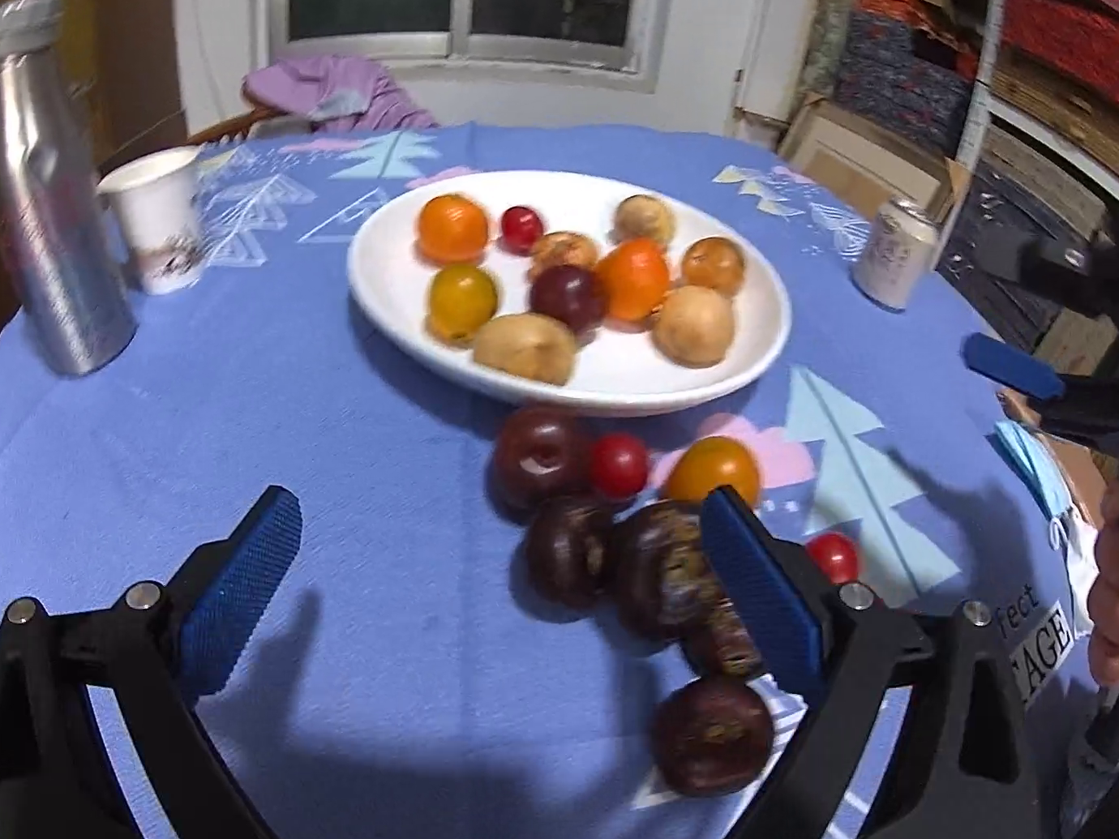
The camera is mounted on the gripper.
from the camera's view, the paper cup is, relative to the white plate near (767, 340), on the left.
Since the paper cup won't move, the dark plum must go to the left in the image to meet it.
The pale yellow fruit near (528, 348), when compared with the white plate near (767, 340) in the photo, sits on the left.
